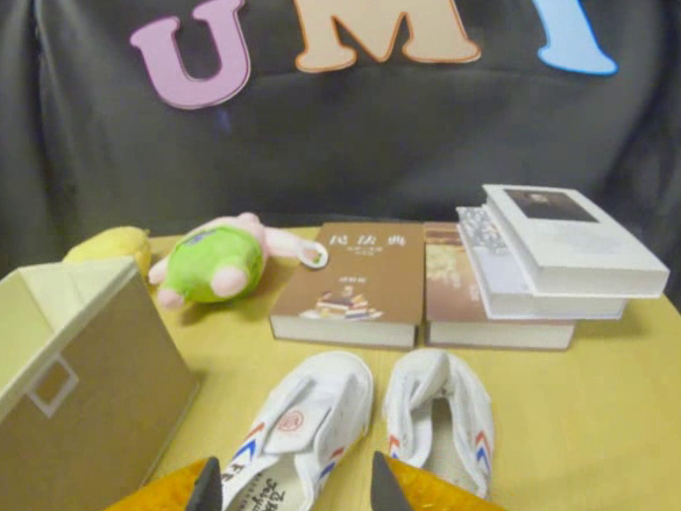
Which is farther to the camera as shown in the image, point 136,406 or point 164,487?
point 136,406

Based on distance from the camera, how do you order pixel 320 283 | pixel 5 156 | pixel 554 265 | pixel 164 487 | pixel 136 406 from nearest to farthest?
pixel 164 487, pixel 136 406, pixel 554 265, pixel 320 283, pixel 5 156

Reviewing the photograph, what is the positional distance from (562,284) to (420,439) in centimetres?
24.1

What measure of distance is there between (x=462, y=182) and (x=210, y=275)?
0.566m

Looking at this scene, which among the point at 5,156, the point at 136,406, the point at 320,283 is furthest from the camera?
the point at 5,156

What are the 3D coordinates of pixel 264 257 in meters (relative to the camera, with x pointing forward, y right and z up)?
(0.521, -0.104, -0.002)

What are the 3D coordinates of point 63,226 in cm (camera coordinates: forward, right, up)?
(88.4, -77.8, 13.2)

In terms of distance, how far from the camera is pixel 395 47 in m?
0.660

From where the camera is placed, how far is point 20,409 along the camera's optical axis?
0.481 ft

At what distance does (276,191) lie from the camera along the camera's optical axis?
868 millimetres

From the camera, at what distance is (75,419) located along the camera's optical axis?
19.0 cm

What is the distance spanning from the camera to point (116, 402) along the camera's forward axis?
238mm

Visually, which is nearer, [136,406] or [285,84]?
[136,406]

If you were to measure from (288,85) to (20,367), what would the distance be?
0.755 metres

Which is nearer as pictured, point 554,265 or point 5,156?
point 554,265

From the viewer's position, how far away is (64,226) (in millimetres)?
887

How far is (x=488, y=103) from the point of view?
2.208 ft

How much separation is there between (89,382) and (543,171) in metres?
0.829

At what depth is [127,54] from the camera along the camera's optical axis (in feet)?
2.360

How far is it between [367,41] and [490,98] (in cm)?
27.3

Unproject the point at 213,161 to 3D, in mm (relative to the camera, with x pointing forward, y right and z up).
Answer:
(847, -290, 265)

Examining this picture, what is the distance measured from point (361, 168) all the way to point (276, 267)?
1.103 ft

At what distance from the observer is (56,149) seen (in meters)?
0.811
